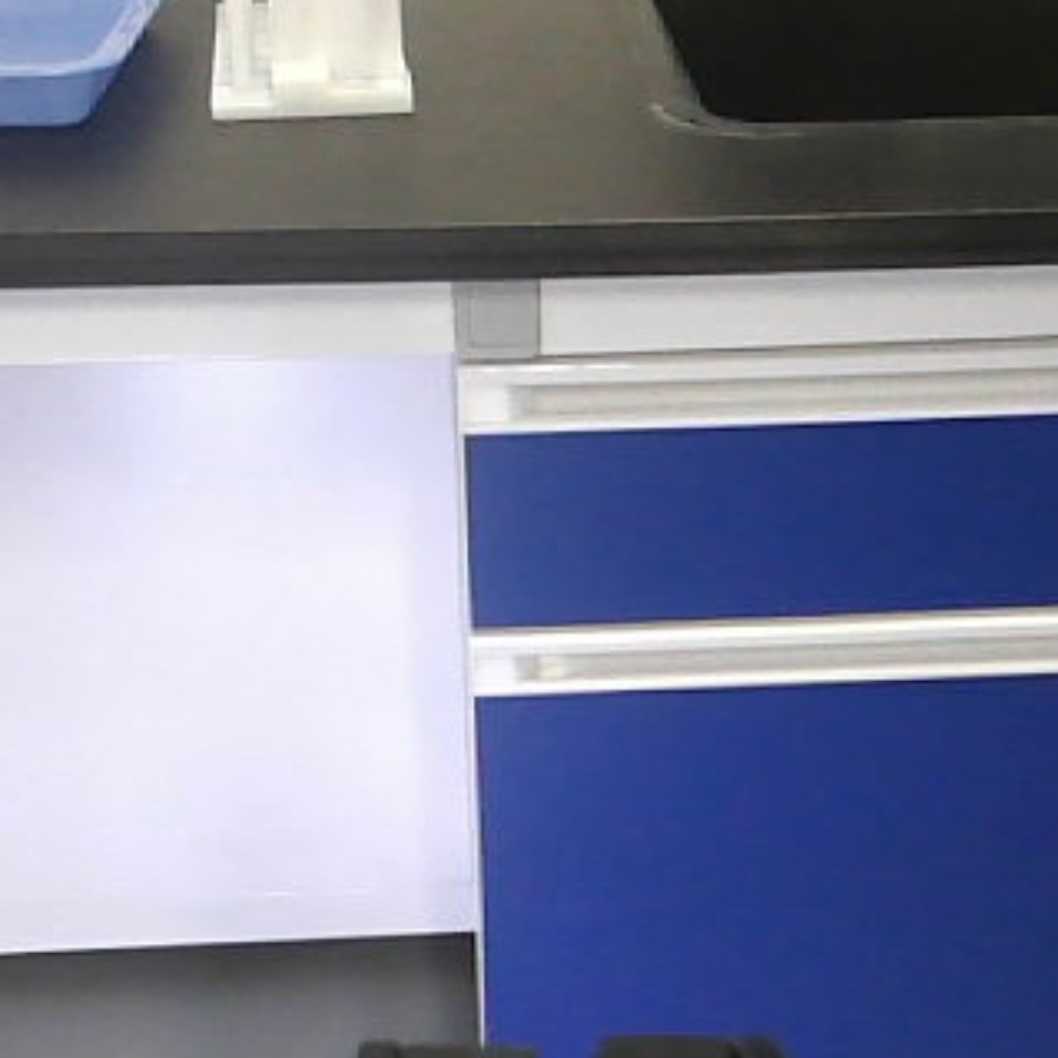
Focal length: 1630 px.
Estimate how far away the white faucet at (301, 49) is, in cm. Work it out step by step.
Physical size ≈ 9.5 cm
Edges: (217, 49), (402, 49)
Size in the image = 402 − 217 = 185 px
Distance = focal length × physical size / size in the image = 1630 × 9.5 / 185 = 83.7 cm
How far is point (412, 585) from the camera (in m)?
1.24
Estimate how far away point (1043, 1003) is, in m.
1.01
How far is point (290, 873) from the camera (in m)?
1.38
